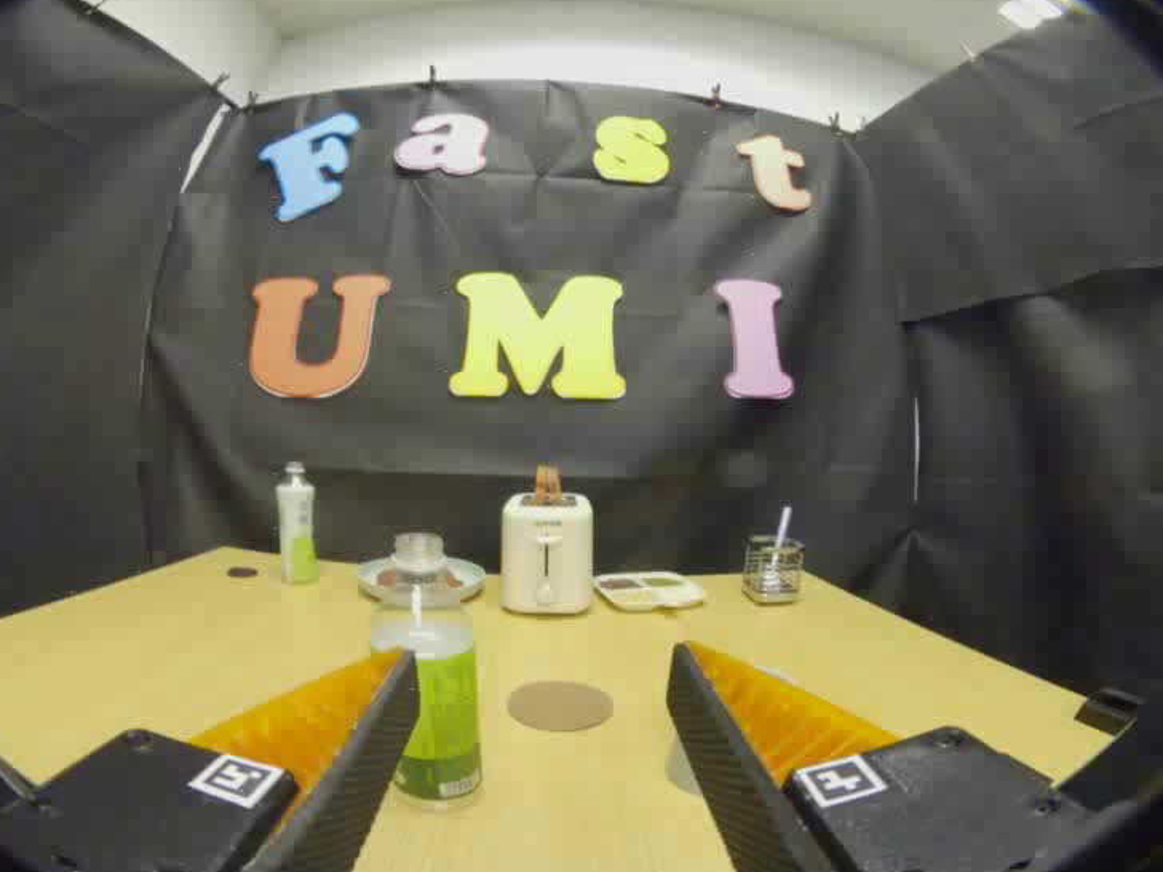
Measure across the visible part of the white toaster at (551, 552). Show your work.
Real size ≈ 12.2 cm
Endpoints: (502, 552), (591, 552)
Size in pixels = 591 - 502 = 89 px
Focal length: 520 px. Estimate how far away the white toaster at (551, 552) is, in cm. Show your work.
Distance from the camera = focal length × real size / size in pixels = 520 × 12.2 / 89 = 71.3 cm
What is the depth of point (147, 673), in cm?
32.9
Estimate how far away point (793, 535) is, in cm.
97.1
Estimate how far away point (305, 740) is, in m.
0.09
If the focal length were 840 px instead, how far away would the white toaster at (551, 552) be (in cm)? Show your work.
Distance from the camera = focal length × real size / size in pixels = 840 × 12.2 / 89 = 115.1 cm
